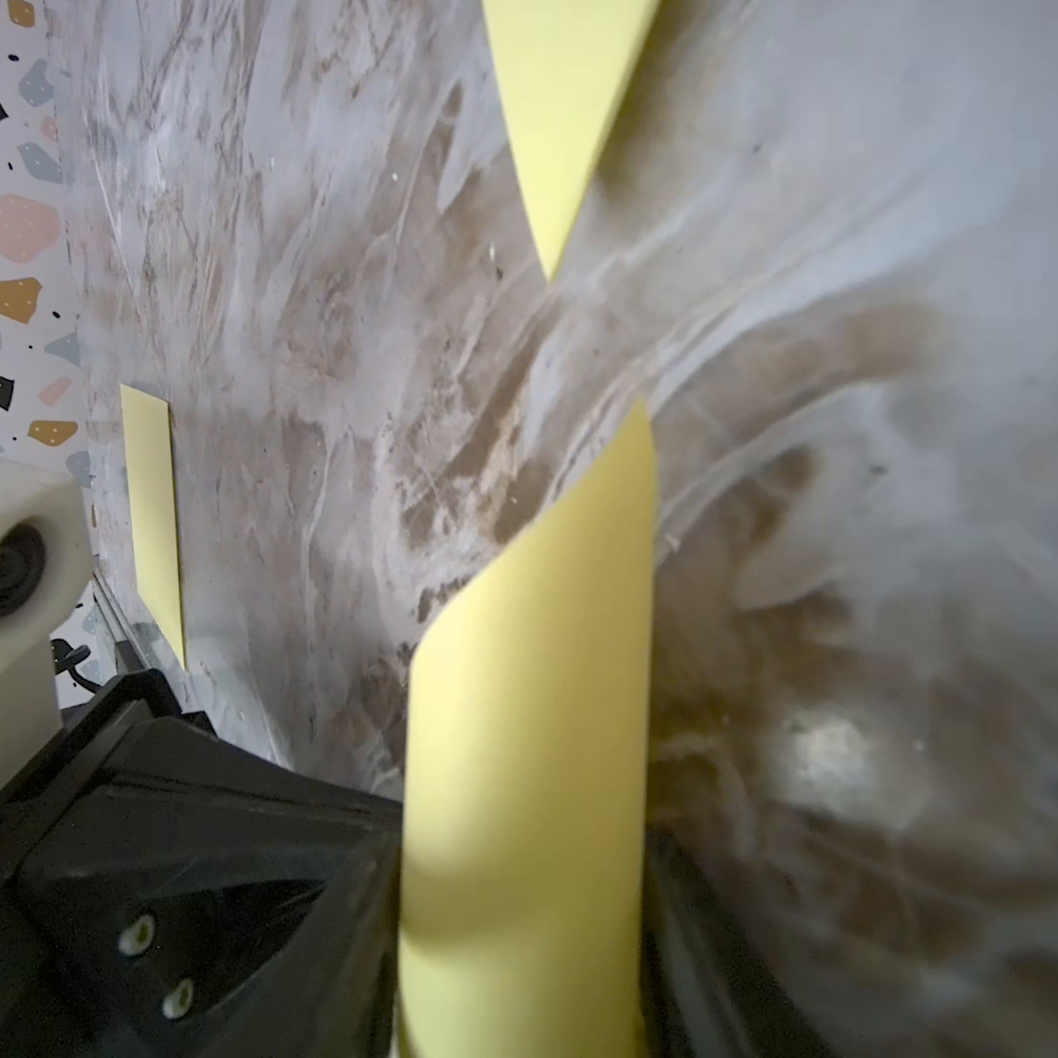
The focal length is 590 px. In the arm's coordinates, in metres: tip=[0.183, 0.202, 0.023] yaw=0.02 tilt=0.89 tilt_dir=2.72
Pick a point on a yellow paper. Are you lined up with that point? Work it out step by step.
Yellow paper: at (565, 46)
Where the gripper would land if lowered vertically: (595, 821)
Gap right in the picture ≈ 0.007 m (as if seen from straight overhead; perspective puts the point's pixel left of the landing spot)
Gap up in the picture ≈ 0.110 m
Picture right, in the arm's axes = (cos(yaw), sin(yaw)) = (cos(0.02), sin(0.02)) = (1.000, 0.020)
Picture up, in the arm's axes = (-sin(yaw), cos(yaw)) = (-0.020, 1.000)
Move = gap right × picture right + gap up × picture up = 0.007 × (1.000, 0.020) + 0.110 × (-0.020, 1.000) = (0.005, 0.110) m
Goal = tip + move = (0.183, 0.202) + (0.005, 0.110) = (0.188, 0.312) m
Length of the move = √(0.005² + 0.110²) = 0.110 m
Lined up (within 0.02 m)? 0.110 ≥ 0.02, so no
